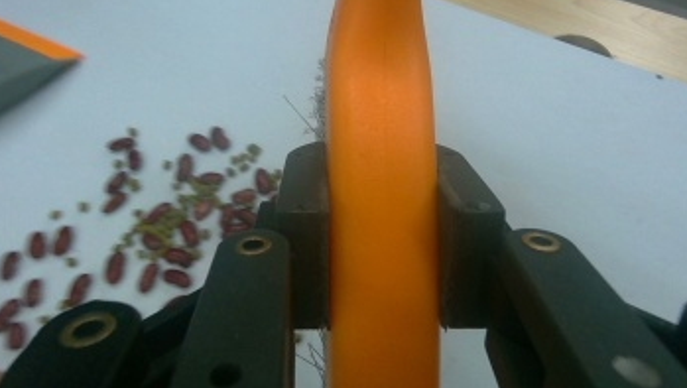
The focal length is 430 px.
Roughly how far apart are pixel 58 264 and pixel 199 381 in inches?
8.45

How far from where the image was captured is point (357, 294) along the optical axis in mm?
78

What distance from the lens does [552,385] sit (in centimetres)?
5.5

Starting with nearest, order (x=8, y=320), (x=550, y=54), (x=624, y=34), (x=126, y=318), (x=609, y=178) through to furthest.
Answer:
(x=126, y=318) < (x=8, y=320) < (x=609, y=178) < (x=550, y=54) < (x=624, y=34)

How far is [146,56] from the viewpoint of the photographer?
29.4 centimetres

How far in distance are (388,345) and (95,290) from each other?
18.6cm

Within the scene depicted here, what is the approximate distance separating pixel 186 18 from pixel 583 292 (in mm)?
328

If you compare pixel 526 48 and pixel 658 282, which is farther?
pixel 526 48

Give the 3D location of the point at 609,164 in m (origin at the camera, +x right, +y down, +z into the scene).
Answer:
(0.152, -0.017, 0.243)

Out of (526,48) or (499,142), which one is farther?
(526,48)

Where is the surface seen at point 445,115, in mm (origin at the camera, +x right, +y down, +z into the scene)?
(63, -49, 263)

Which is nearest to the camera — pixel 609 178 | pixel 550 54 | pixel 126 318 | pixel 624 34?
pixel 126 318

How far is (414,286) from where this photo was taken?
7.9 cm

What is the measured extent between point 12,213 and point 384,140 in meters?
0.25

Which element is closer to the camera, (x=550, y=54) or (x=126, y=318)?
(x=126, y=318)

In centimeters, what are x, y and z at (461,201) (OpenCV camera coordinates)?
(2.1, 0.1, 7.6)

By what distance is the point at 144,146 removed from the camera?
254 mm

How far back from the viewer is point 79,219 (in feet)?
0.76

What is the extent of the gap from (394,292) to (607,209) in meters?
0.20

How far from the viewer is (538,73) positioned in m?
0.28

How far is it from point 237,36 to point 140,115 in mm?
89

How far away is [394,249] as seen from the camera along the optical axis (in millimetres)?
77

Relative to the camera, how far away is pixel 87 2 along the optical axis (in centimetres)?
32.5
